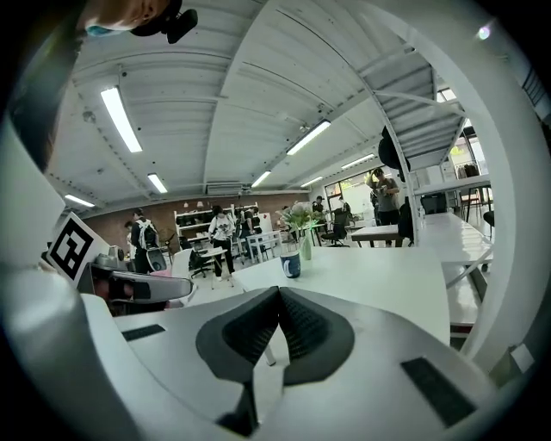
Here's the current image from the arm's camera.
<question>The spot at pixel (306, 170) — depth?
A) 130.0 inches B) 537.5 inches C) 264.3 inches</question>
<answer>C</answer>
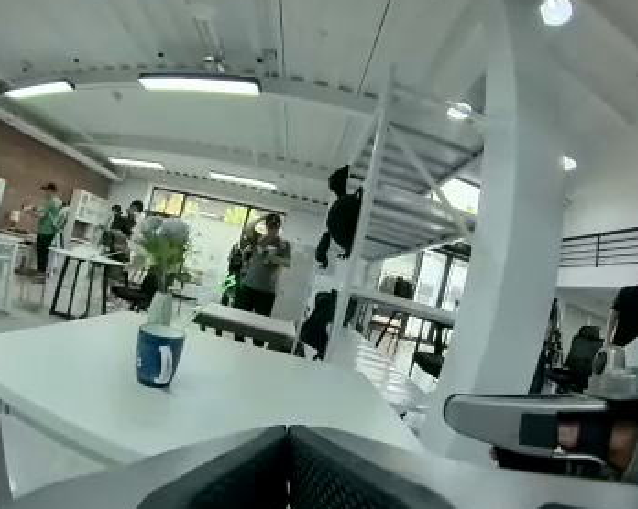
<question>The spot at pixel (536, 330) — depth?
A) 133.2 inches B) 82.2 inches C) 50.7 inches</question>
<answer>C</answer>
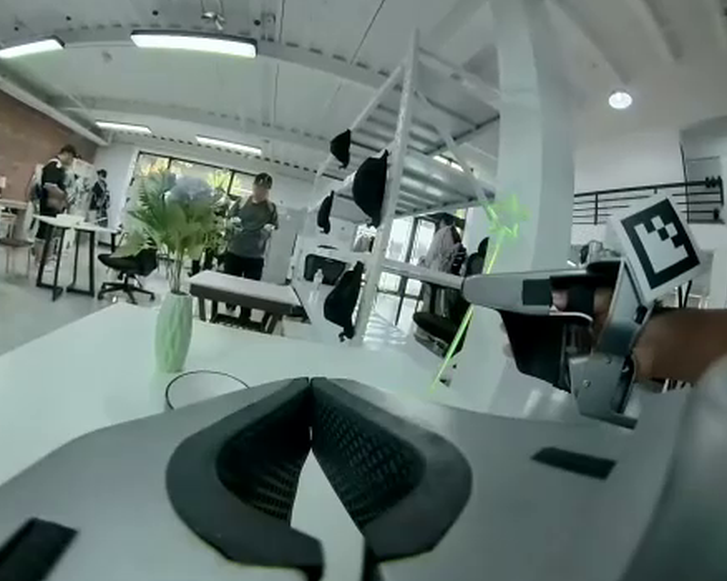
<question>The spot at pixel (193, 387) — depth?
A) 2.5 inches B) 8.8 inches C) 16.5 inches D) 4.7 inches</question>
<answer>B</answer>
